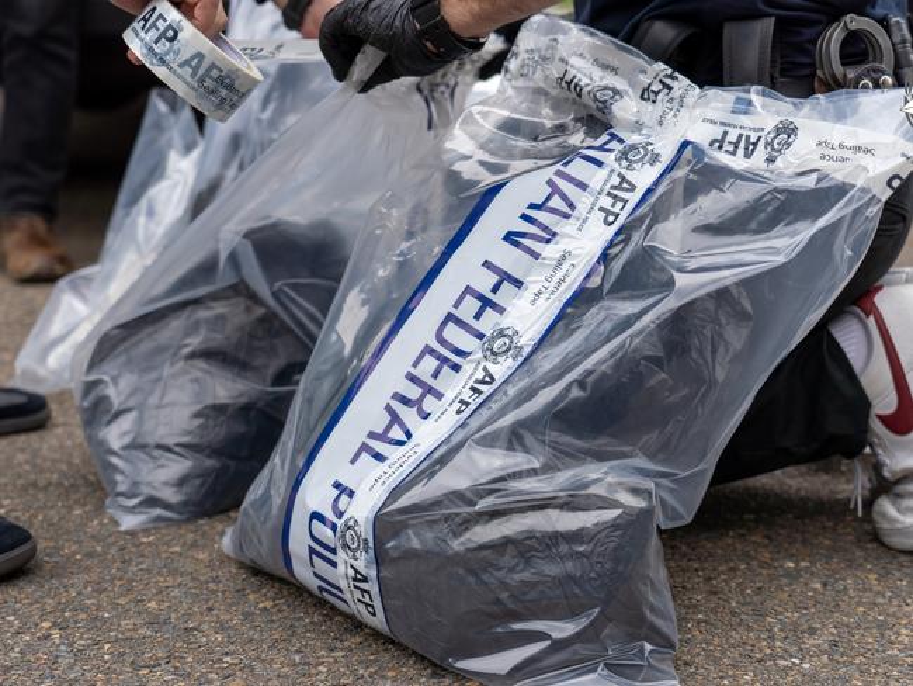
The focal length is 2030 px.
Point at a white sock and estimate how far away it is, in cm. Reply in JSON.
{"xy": [853, 340], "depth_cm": 223.2}
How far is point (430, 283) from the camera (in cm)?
208.5
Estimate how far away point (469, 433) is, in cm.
197.5
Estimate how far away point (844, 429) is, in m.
2.223
